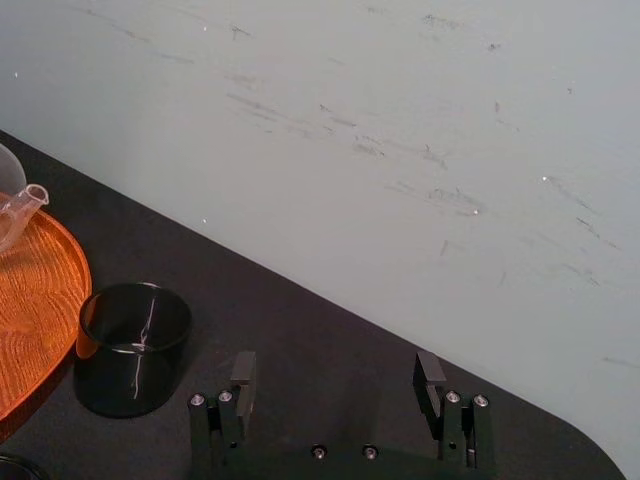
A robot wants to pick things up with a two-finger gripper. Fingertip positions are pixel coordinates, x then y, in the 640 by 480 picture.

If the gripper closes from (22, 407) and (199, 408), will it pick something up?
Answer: No

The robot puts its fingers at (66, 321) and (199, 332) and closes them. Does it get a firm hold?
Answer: Yes

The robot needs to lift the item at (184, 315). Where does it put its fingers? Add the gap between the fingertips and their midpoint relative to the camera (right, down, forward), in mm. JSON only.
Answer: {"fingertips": [[56, 341], [201, 350]], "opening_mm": 86, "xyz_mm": [-123, 65, 254]}

